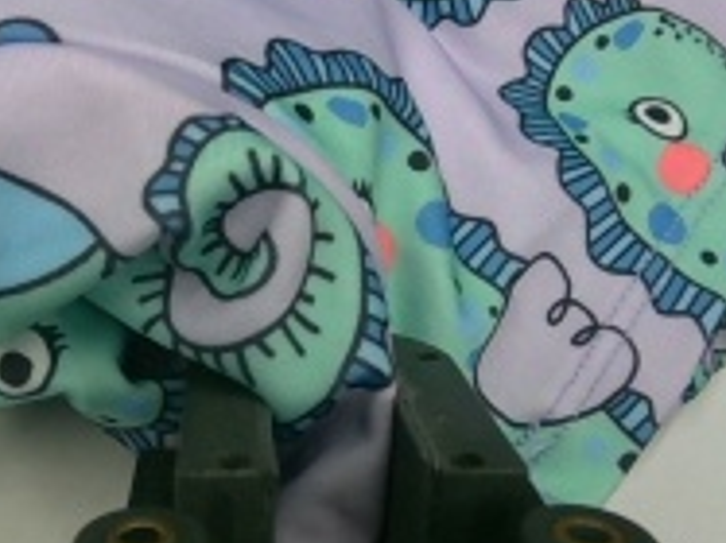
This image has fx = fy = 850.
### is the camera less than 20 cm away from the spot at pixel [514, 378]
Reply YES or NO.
YES.

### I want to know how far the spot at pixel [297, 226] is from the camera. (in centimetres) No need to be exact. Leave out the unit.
8

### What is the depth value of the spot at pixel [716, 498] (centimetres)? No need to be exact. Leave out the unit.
15

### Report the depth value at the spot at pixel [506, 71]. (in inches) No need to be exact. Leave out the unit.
6

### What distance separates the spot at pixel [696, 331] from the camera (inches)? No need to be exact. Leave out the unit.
5

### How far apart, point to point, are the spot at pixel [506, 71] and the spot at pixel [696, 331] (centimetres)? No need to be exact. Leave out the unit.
5

